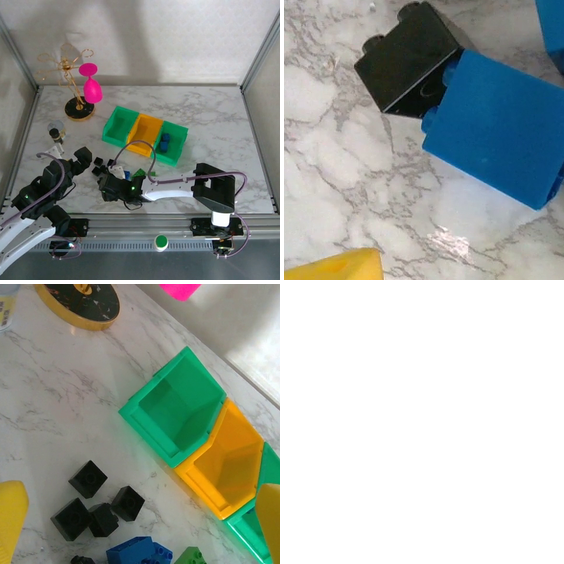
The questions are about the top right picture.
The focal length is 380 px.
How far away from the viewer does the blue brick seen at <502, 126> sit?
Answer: 10cm
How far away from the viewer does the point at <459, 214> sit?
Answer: 14cm
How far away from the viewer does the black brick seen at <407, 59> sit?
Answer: 11cm
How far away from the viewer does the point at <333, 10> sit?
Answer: 17cm
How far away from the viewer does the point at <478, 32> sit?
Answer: 14cm
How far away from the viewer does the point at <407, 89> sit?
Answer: 11cm
